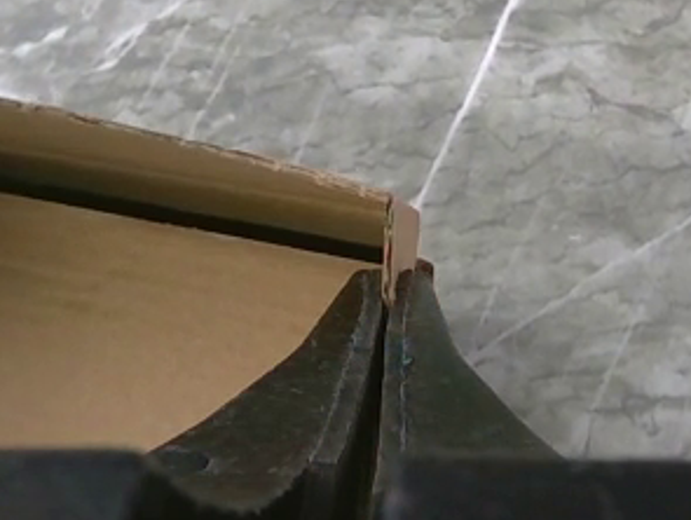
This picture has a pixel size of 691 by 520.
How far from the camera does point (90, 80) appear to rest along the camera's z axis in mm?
300

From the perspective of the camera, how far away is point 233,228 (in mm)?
180

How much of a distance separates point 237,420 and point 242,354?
8.5cm

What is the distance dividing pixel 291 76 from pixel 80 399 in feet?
0.487

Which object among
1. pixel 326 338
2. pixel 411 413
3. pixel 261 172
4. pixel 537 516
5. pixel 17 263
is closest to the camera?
pixel 537 516

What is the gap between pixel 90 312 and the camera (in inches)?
7.09

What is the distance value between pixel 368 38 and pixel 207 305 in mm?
148

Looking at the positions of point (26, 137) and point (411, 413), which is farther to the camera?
point (26, 137)

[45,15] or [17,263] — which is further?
[45,15]

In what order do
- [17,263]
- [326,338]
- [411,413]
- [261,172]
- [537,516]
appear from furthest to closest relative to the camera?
[17,263] > [261,172] > [326,338] > [411,413] > [537,516]

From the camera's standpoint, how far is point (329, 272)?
175 millimetres

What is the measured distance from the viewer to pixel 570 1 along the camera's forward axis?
29.5cm

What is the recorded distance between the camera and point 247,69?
29.8 centimetres

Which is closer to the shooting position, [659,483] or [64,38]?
[659,483]

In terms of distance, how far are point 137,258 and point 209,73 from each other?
13.2cm

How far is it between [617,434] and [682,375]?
0.088 ft

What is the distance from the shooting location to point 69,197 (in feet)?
0.609

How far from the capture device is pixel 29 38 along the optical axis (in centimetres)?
30.4

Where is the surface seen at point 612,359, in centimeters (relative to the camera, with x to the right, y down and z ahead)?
(8.0, 3.0, 27.5)

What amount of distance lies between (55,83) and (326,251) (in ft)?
0.538

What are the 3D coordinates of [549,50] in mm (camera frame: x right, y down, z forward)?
(66, -68, 292)

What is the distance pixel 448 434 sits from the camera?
85 mm

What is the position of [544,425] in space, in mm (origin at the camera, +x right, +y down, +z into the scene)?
(59, 48, 273)
